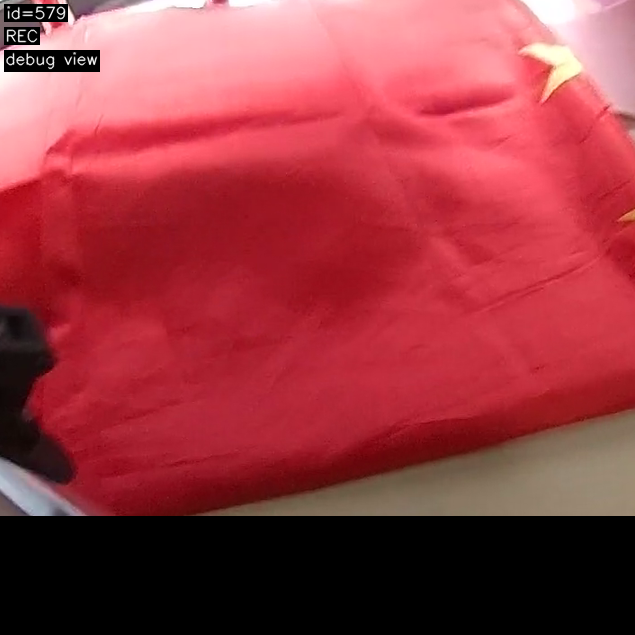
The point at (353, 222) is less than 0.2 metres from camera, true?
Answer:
No
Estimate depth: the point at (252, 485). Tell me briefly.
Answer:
Estimated at 0.265 metres.
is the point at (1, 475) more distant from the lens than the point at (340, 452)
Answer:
No
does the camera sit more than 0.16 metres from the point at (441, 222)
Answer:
Yes
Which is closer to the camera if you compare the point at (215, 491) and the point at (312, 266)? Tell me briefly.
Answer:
The point at (215, 491).
